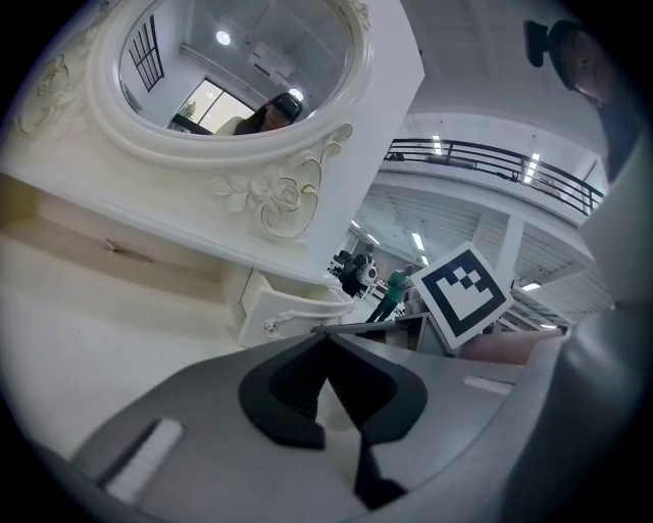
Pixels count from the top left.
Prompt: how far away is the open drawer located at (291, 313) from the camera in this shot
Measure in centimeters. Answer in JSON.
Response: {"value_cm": 16.0}

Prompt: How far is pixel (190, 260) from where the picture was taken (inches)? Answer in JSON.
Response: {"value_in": 8.2}

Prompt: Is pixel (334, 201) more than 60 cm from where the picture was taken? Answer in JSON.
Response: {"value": false}

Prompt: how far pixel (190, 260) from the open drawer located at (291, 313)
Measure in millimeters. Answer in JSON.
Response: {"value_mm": 204}

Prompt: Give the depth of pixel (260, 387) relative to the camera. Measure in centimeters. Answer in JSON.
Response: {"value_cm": 4.6}

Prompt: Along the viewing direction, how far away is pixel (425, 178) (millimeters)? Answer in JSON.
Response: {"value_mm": 2131}

